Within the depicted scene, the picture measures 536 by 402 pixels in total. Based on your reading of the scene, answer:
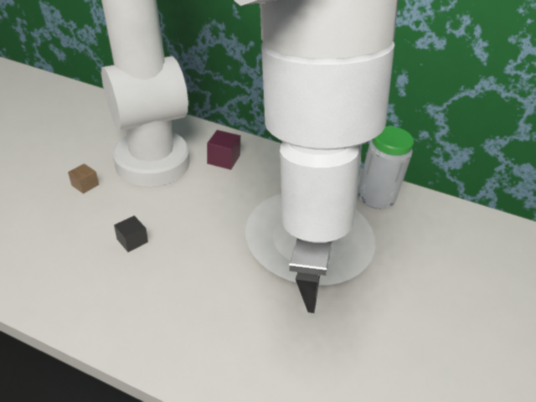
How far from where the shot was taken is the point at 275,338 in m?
0.582

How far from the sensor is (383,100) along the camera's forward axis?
0.262 m

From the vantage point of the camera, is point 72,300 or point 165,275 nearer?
point 72,300

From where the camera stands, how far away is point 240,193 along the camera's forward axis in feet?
2.546

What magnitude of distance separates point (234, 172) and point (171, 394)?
396 mm

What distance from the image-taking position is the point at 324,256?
0.285m

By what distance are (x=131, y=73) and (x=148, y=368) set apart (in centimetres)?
39.6

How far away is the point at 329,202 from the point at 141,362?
1.233 feet

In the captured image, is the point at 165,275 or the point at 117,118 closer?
the point at 165,275

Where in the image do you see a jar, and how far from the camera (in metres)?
[385, 167], 0.711 metres

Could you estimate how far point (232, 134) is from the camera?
32.34 inches

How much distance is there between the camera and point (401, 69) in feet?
3.484

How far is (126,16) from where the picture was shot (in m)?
0.633

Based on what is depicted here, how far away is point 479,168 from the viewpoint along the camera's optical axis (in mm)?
1129

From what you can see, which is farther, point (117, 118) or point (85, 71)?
point (85, 71)

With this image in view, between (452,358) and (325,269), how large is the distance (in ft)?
1.275

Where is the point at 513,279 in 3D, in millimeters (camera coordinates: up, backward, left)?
(-112, -680, -351)

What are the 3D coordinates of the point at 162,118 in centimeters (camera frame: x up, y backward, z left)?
(12.5, -72.0, 15.9)
